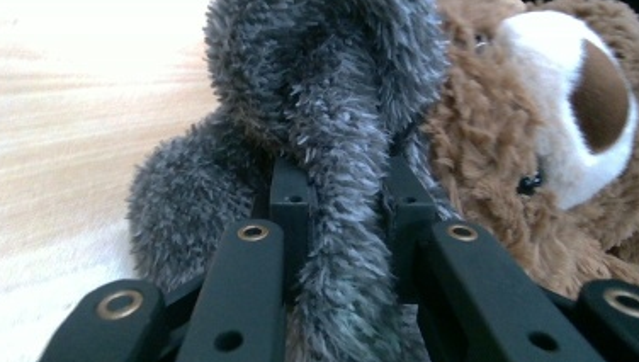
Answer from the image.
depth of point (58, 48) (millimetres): 179
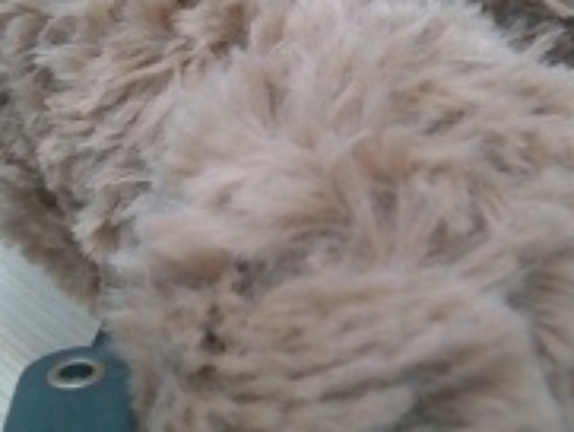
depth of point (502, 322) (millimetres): 63
